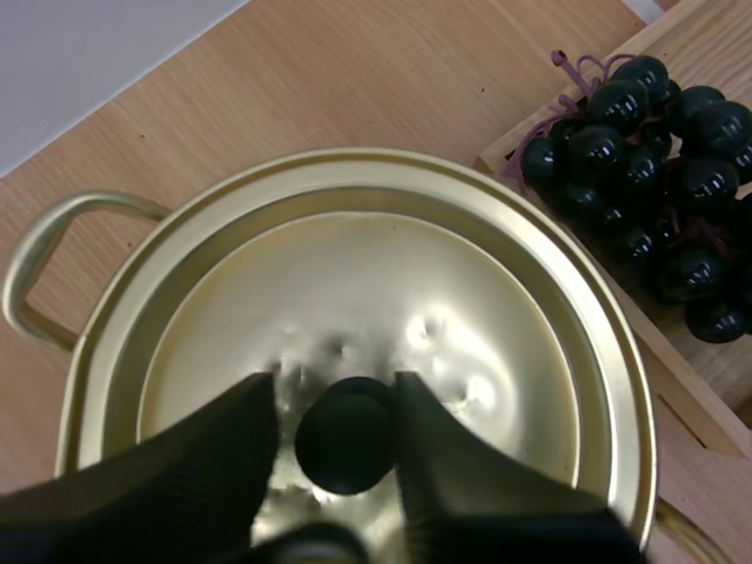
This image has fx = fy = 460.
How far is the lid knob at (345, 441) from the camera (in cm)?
11.0
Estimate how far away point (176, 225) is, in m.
0.140
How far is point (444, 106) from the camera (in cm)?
22.8
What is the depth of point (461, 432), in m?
0.087
